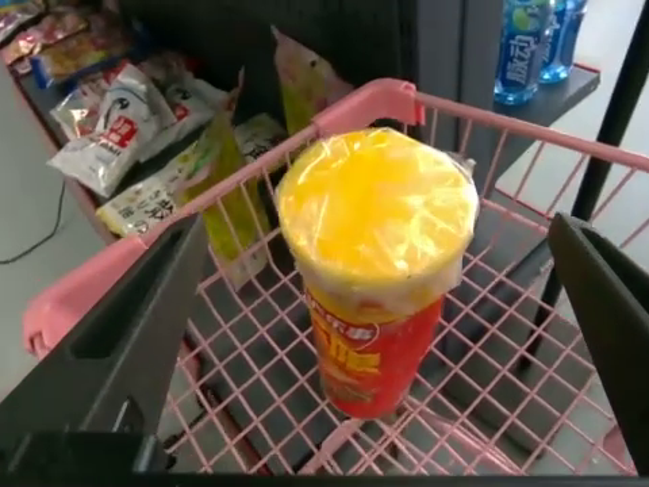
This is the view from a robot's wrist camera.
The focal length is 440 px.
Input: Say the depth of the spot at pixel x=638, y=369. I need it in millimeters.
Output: 80 mm
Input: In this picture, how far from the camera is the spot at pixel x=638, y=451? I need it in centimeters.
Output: 8.1 cm
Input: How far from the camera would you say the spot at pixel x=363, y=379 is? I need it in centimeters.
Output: 23.8 cm
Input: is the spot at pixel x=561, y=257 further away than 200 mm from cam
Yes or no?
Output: no
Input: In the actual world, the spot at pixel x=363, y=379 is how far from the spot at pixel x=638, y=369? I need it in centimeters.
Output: 17.0 cm
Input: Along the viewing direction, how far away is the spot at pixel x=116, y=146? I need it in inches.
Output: 25.8 in
